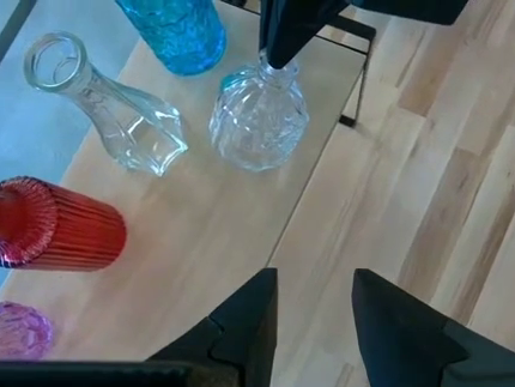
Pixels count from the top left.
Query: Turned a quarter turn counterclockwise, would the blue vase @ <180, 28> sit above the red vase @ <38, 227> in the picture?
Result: Yes.
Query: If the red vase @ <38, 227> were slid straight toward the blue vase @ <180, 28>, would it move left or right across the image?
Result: Right.
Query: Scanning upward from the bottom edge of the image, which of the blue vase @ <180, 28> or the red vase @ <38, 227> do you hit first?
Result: The red vase.
